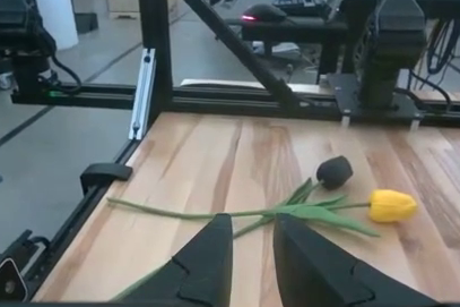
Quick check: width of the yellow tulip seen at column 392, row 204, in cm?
4.6
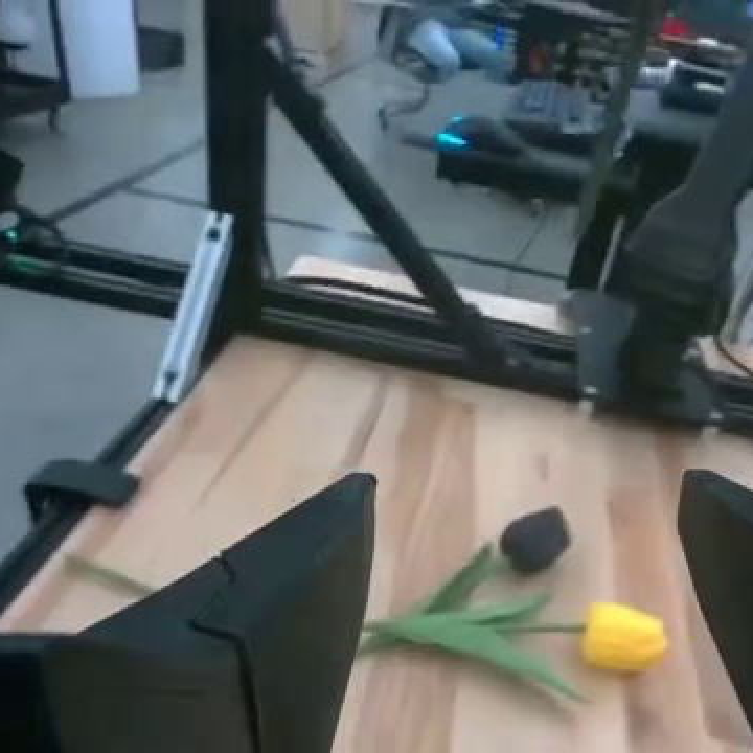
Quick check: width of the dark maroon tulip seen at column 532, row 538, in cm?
4.4
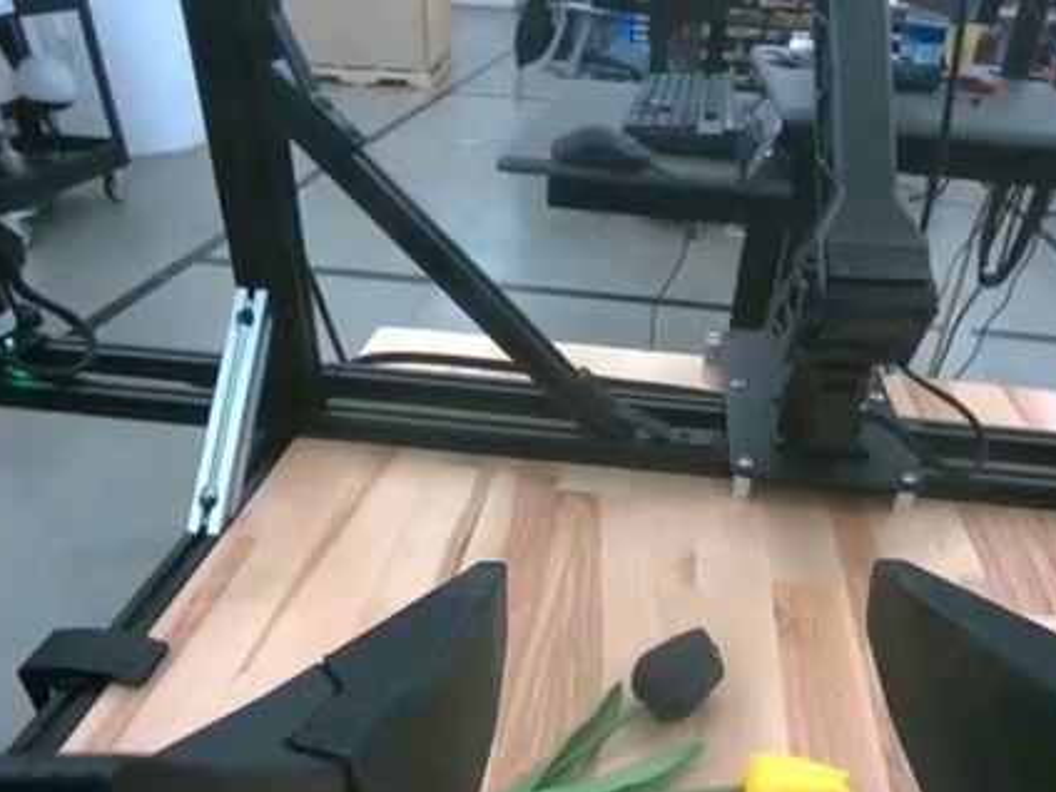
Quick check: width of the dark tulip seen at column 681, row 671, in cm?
4.5
